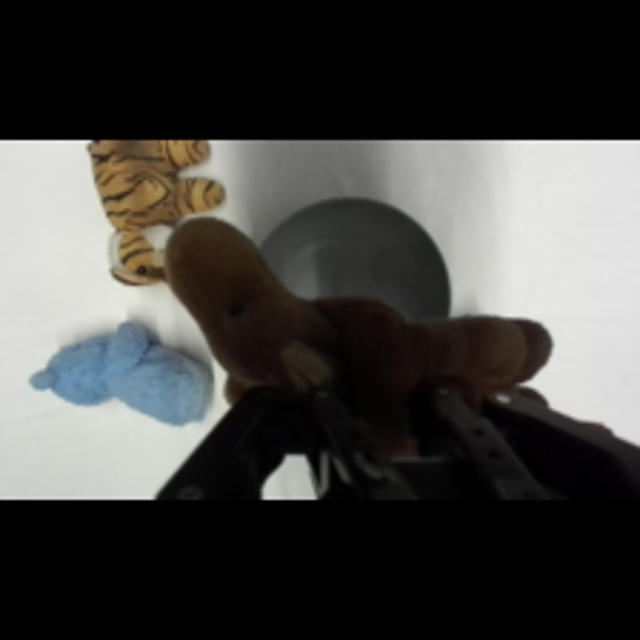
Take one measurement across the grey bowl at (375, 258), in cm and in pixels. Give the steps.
Real span ≈ 15.2 cm
Opposite edges: (269, 235), (448, 271)
Apparent span = √((448 - 269)² + (271 - 235)²) = 183 px
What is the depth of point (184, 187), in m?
0.298
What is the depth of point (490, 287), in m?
0.355
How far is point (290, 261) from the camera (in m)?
0.327
